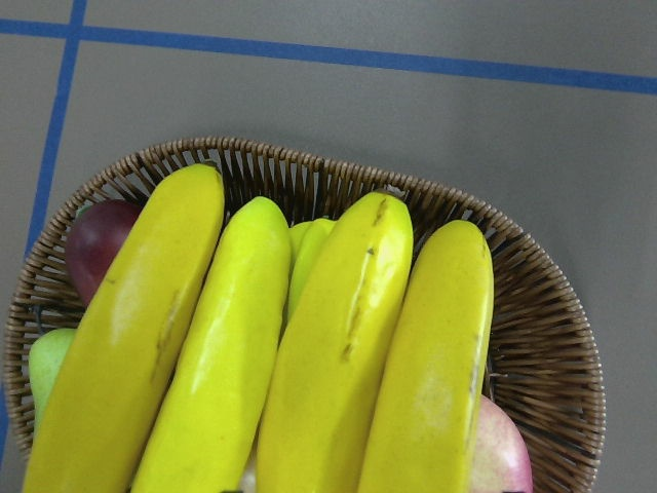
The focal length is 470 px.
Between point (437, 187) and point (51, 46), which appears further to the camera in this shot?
point (51, 46)

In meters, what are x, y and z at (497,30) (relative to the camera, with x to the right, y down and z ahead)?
(0.102, -0.130, 0.287)

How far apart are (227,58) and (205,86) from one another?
0.023 meters

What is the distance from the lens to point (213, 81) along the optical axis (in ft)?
1.003

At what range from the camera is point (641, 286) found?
269 mm

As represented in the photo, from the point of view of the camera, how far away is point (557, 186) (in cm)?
27.7

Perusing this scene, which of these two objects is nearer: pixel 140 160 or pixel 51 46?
pixel 140 160

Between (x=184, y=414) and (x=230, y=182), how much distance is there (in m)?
0.142

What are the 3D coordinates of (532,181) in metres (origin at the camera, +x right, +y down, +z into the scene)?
(0.120, -0.037, 0.279)

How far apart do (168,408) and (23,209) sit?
219 mm

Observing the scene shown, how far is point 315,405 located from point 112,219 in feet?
0.479

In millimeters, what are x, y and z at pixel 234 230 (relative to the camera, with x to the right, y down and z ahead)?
(-43, -6, 215)

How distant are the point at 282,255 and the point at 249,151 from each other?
0.232 feet

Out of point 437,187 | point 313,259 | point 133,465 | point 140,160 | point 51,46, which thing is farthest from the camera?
point 51,46

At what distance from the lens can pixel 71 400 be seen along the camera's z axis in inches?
6.84

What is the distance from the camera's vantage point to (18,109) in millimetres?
321

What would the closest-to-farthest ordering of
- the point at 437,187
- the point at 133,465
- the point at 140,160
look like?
the point at 133,465 < the point at 437,187 < the point at 140,160

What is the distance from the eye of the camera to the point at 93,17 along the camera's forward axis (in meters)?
0.318

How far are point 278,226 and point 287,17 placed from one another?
0.519 feet

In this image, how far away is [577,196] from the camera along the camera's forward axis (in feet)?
0.905

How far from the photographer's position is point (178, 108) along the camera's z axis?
1.009ft

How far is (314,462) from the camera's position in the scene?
17.5 cm
